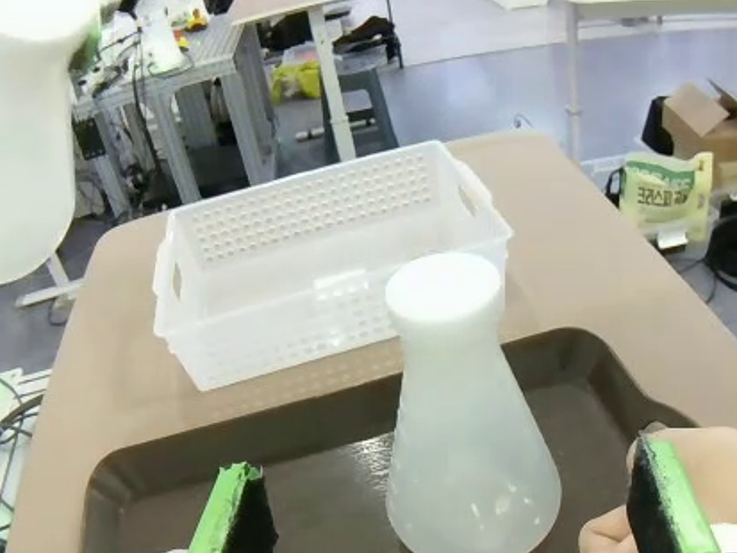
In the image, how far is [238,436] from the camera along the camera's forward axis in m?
0.44

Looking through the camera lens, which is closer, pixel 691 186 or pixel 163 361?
pixel 163 361

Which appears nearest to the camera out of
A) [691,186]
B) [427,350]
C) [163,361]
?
[427,350]

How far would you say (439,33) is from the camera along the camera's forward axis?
4780 mm

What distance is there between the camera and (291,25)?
448.5cm

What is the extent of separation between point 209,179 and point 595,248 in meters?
2.13

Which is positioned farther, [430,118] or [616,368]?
[430,118]

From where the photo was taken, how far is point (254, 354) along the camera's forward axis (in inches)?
19.81

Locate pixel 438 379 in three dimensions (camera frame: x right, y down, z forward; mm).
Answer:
(30, 44, 276)

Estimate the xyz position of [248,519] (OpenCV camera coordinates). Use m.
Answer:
(-0.025, 0.049, 0.124)

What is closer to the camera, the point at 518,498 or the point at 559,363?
the point at 518,498

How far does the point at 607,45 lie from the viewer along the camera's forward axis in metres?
4.00

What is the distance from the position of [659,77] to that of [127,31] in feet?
9.30

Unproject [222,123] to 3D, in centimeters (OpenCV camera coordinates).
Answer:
(-65.7, -67.9, 278.9)

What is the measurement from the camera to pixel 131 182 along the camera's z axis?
2669 millimetres

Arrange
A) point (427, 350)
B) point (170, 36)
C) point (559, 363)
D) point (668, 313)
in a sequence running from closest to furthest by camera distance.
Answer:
point (427, 350)
point (559, 363)
point (668, 313)
point (170, 36)

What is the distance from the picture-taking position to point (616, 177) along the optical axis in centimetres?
201.0

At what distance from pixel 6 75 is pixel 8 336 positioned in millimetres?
2573

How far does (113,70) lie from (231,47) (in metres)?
0.51

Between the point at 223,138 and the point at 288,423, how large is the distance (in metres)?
2.53

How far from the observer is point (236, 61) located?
7.220ft

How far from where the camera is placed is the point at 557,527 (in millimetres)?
349

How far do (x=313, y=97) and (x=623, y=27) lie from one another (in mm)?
2374
